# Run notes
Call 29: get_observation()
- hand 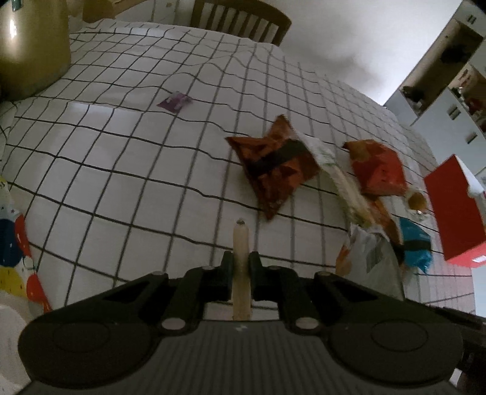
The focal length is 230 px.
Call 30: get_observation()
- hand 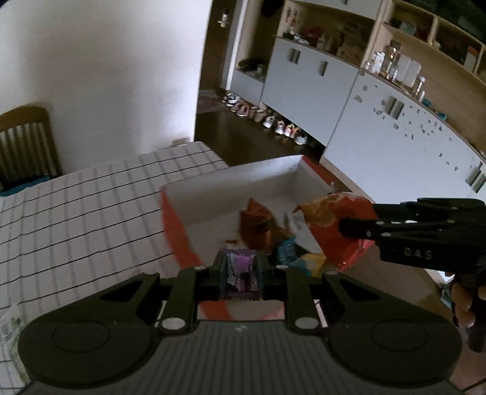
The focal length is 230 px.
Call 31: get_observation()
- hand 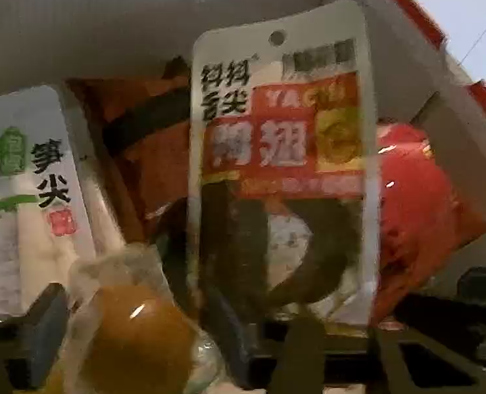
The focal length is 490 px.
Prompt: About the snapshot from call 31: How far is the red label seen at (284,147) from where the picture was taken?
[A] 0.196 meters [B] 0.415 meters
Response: A

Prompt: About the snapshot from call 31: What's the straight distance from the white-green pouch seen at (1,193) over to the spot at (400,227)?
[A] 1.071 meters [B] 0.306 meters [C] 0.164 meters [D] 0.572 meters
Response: C

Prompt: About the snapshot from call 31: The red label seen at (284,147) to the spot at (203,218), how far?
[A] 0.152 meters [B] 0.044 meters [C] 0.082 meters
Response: B

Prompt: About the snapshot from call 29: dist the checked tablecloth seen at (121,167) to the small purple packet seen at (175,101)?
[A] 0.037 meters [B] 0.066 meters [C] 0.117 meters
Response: C

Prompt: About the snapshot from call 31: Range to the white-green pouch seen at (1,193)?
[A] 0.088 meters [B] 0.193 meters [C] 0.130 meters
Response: B

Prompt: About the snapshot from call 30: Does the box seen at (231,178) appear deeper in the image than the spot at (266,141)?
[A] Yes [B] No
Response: B

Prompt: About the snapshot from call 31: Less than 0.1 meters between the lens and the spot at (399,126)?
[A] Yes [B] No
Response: B

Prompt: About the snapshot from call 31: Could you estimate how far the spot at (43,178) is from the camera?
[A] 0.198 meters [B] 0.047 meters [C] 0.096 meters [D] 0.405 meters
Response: A

